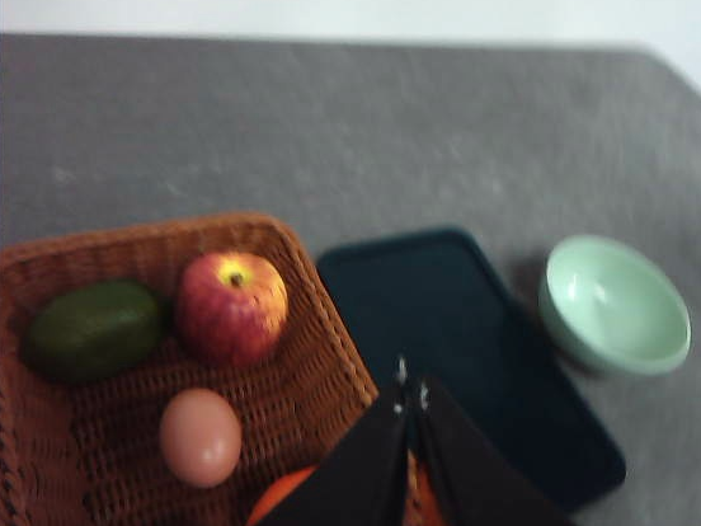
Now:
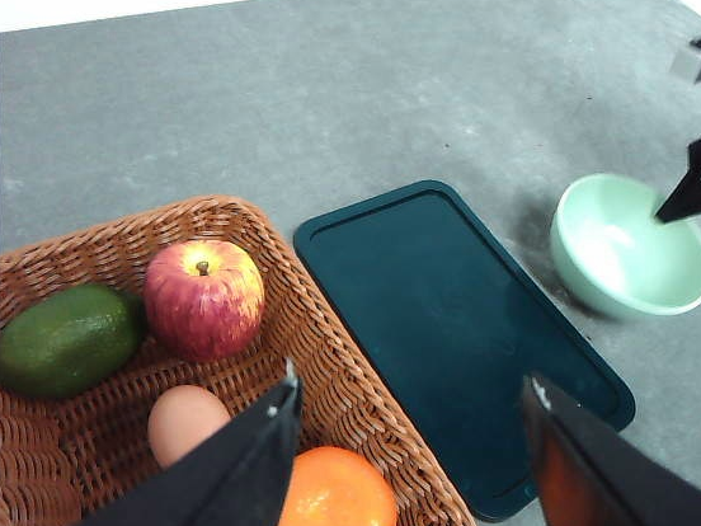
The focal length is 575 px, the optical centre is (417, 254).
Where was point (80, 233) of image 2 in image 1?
[122, 230]
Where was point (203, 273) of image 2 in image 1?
[235, 284]
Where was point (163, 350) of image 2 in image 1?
[181, 351]
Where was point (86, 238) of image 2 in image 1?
[128, 235]
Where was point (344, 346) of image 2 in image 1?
[357, 372]
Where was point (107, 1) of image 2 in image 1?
[175, 21]
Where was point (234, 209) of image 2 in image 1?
[270, 228]
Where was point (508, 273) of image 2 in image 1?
[517, 327]
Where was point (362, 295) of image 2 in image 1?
[375, 327]
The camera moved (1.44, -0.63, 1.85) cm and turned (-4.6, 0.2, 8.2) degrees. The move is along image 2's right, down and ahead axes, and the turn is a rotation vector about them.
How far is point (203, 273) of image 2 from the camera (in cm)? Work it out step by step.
Match in image 1: (235, 284)
Lens distortion: small
Corrected for the turn = (235, 284) rotated by (4.6, -0.2, -8.2) degrees = (236, 264)
Shift in x = 236 - 203 = 33 px
Pixels from centre = 236 - 417 = -181 px
Depth = (focal length * move right - pixels from centre * move ahead) / shift = (575 * 1.44 - (-181) * 1.85) / 33 = (828 - (-334.85)) / 33 = 1162.85 / 33 = 35.2 cm
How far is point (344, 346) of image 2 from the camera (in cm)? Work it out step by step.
Match in image 1: (357, 372)
Lens distortion: small
Corrected for the turn = (357, 372) rotated by (4.6, -0.2, -8.2) degrees = (370, 332)
Shift in x = 370 - 344 = 26 px
Pixels from centre = 370 - 417 = -47 px
Depth = (focal length * move right - pixels from centre * move ahead) / shift = (575 * 1.44 - (-47) * 1.85) / 26 = (828 - (-86.95)) / 26 = 914.95 / 26 = 35.2 cm
